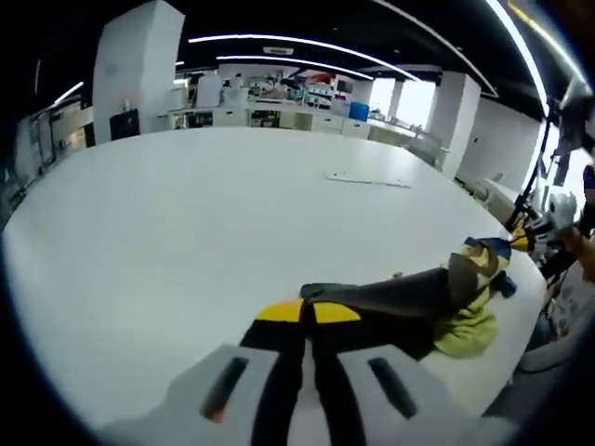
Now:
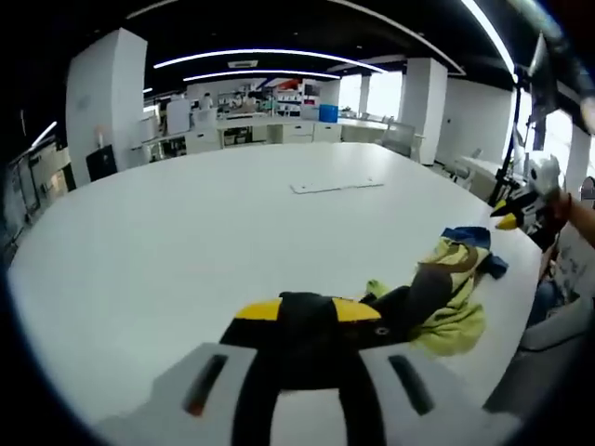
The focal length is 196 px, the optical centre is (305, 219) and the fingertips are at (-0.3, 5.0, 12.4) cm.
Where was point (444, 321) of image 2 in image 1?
[462, 322]
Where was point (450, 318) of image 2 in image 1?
[467, 321]
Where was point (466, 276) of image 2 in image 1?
[486, 282]
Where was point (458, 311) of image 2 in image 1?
[474, 316]
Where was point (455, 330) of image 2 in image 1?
[469, 333]
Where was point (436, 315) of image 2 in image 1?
[458, 314]
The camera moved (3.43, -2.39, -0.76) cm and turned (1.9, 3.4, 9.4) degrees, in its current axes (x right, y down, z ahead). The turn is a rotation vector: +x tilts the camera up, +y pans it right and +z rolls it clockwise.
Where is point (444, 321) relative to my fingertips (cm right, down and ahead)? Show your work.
Match in image 1: (462, 322)
Lens distortion: too large to triangulate
Depth ≈ 17.8 cm
Right of the camera ≈ 17.9 cm
Down from the camera ≈ 13.1 cm
Offset = (right, down, depth) - fingertips = (17.9, 13.1, 17.8) - (-0.3, 5.0, 12.4) = (18.2, 8.1, 5.4) cm
Between the fingers? no
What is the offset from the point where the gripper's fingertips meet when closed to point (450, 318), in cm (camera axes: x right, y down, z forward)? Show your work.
Match in image 1: (467, 321)
Lens distortion: too large to triangulate
Depth ≈ 18.0 cm
Right of the camera ≈ 19.1 cm
Down from the camera ≈ 13.1 cm
Offset = (right, down, depth) - fingertips = (19.1, 13.1, 18.0) - (-0.3, 5.0, 12.4) = (19.4, 8.1, 5.6) cm
Between the fingers? no
